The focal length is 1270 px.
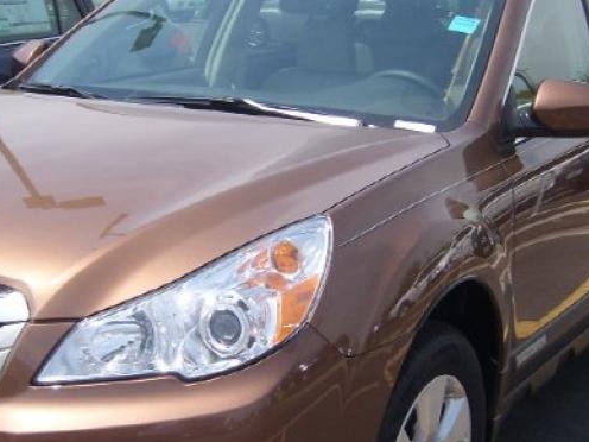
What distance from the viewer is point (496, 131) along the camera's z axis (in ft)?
12.3

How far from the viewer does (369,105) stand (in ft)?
12.6

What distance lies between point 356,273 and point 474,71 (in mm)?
1166

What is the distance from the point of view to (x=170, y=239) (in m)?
2.81

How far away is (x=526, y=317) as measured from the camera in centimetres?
390

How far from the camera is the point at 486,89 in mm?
3803

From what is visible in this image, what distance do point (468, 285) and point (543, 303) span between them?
692 mm

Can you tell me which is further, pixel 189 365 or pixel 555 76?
pixel 555 76

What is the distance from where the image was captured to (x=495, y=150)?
3.72 meters

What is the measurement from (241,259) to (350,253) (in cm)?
28

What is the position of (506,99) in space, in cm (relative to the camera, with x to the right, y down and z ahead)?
(63, -36, 383)

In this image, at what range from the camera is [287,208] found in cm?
298

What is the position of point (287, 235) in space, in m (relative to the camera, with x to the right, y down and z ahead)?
(-0.02, 0.03, 2.89)

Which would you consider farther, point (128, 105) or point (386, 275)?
point (128, 105)

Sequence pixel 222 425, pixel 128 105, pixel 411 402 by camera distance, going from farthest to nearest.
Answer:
1. pixel 128 105
2. pixel 411 402
3. pixel 222 425

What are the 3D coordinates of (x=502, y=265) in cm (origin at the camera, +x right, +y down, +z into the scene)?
(59, 13, 360)

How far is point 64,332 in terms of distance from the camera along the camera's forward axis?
263cm

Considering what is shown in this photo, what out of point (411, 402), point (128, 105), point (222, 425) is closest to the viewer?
point (222, 425)

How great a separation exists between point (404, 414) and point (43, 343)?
3.06 ft

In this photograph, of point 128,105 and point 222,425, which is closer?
point 222,425

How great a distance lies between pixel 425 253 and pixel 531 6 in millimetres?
1332

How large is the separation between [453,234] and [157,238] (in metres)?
0.87

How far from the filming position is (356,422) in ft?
9.33
